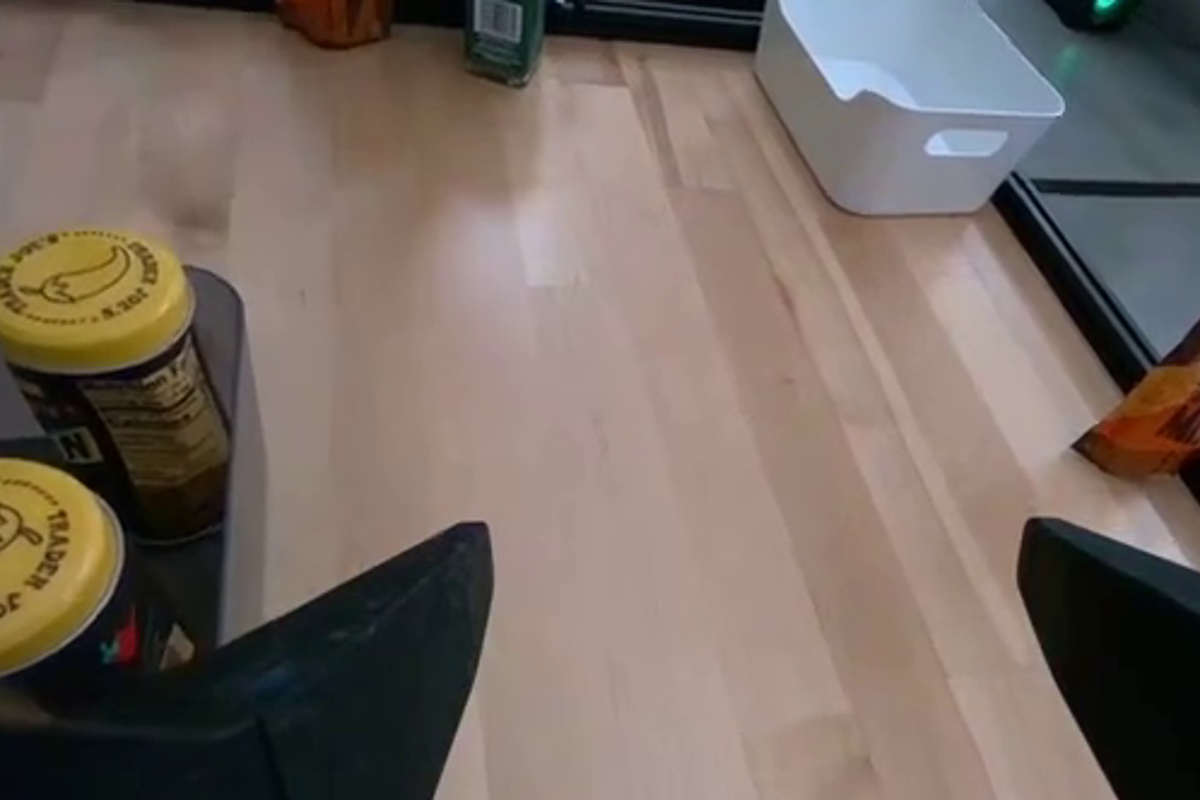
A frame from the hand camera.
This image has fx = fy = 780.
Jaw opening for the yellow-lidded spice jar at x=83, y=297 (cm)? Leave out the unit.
4.8
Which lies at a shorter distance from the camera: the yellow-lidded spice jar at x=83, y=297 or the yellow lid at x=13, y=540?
yellow lid
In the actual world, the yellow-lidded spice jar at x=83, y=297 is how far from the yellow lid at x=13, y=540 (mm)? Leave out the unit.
73
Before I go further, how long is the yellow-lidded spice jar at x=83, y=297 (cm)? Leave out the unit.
11.0
